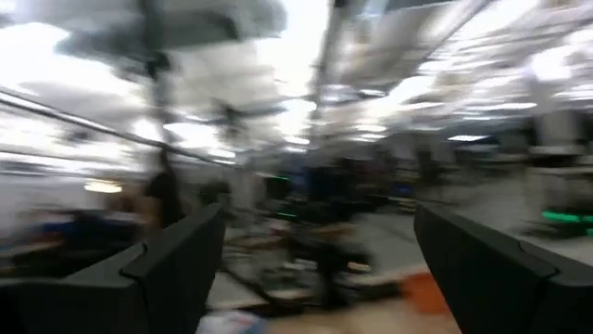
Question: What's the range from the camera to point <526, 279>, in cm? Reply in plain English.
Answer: Somewhere near 6.2 centimetres.

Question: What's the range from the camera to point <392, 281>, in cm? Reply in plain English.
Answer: Somewhere near 79.0 centimetres.

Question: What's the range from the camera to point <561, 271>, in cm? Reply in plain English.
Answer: Somewhere near 6.0 centimetres.

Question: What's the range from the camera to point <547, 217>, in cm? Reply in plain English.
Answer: Somewhere near 315.2 centimetres.

